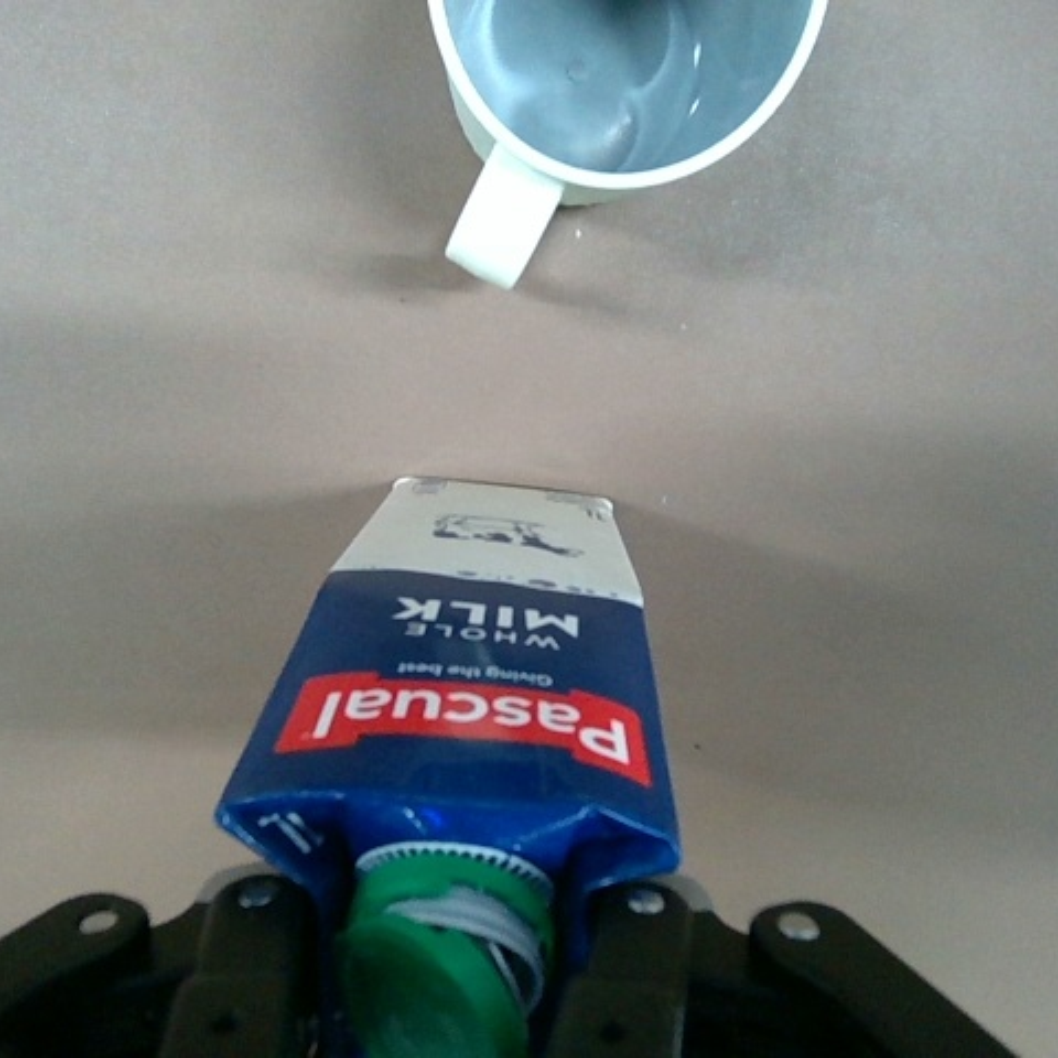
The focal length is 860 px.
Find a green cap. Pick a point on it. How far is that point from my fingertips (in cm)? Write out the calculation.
Where the fingertips would meet: pixel (464, 861), depth: about 16.4 cm
Green cap: pixel (446, 942), depth: about 10.5 cm
Forward = object depth - fingertip depth = 10.5 - 16.4 = -5.9 cm
Right of the fingertips: about 0.1 cm
Down from the fingertips: about -1.2 cm
Distance = sqrt(forward^2 + right^2 + down^2) = sqrt((-5.9)^2 + 0.1^2 + (-1.2)^2) = 6.0 cm
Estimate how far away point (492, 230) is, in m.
0.189
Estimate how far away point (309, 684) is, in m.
0.135
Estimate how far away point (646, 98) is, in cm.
25.4
